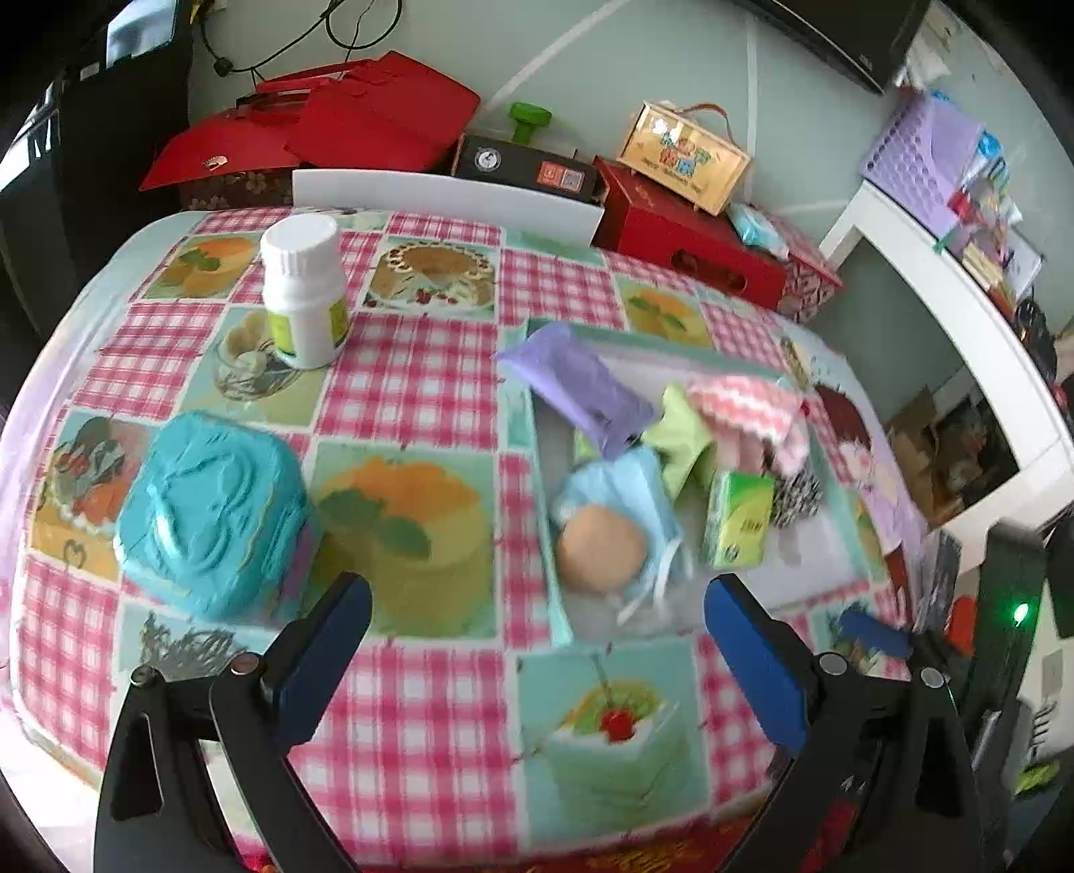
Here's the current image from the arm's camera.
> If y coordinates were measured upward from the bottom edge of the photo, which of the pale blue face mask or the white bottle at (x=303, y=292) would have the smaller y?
the pale blue face mask
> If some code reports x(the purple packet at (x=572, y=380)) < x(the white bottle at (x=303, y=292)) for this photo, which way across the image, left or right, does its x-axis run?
left
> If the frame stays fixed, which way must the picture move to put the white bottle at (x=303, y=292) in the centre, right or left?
right
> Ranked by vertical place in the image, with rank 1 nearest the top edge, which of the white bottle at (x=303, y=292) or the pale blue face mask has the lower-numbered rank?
the white bottle
